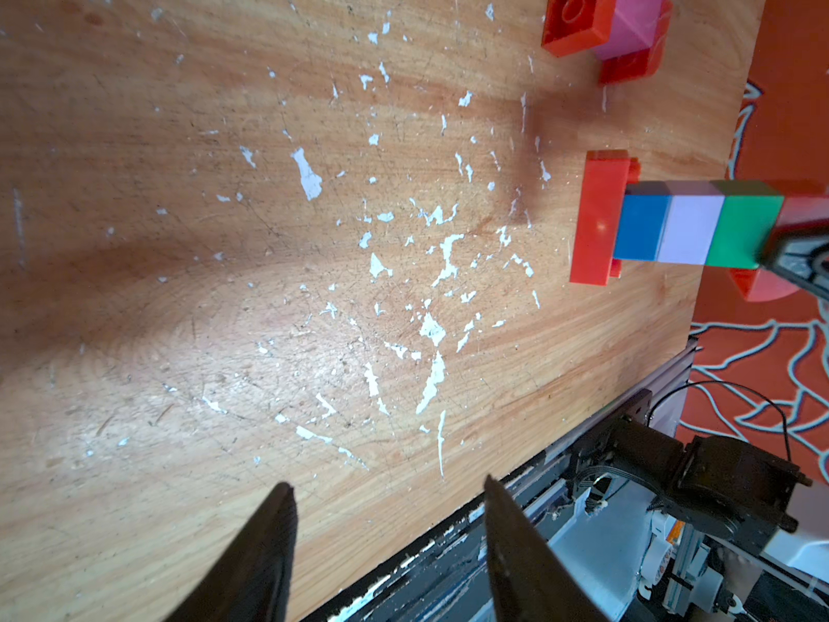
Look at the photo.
### fingertips to the lilac brick at (x=698, y=199), forward component along the tool axis only (cm)? Just the number.
11.0

### Should the end effector go left or right so it's aligned with the lilac brick at (x=698, y=199)?
right

